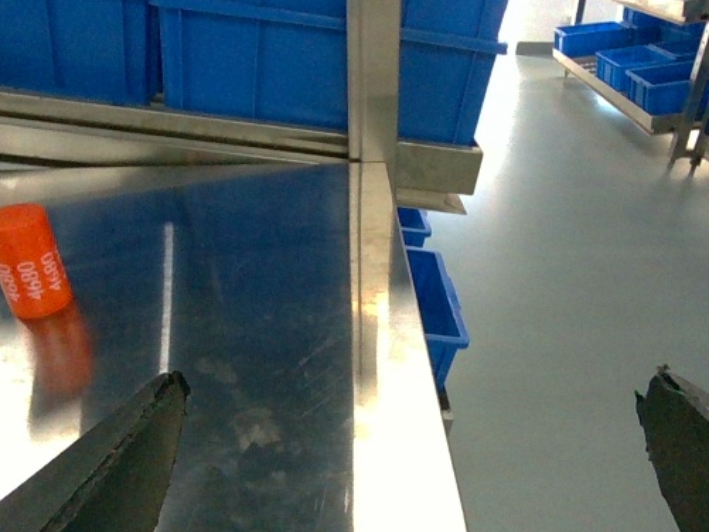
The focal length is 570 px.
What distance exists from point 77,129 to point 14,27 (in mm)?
187

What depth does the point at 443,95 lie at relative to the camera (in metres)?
0.801

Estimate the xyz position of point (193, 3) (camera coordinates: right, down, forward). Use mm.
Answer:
(-207, -338, 718)

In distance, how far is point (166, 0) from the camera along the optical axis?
0.716 metres

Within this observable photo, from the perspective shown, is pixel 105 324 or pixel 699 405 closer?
pixel 699 405

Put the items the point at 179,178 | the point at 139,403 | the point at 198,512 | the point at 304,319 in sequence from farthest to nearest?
the point at 179,178
the point at 304,319
the point at 198,512
the point at 139,403

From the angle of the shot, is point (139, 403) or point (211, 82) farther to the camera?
point (211, 82)

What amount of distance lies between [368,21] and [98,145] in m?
0.392

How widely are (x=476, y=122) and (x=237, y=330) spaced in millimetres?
526

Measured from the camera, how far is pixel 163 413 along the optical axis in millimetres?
95

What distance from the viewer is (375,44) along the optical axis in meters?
0.680

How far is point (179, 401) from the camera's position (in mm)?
103

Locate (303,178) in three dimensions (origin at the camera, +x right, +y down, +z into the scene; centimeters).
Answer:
(-6.5, -11.1, 71.9)

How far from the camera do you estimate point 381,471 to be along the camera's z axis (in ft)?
1.102

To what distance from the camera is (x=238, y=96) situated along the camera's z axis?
0.799 meters

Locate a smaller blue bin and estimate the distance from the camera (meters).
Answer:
(435,307), 1.259 meters

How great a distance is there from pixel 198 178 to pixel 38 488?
67.8cm

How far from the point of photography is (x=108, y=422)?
87 mm

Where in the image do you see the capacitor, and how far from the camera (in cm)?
(26, 262), 44.0 cm
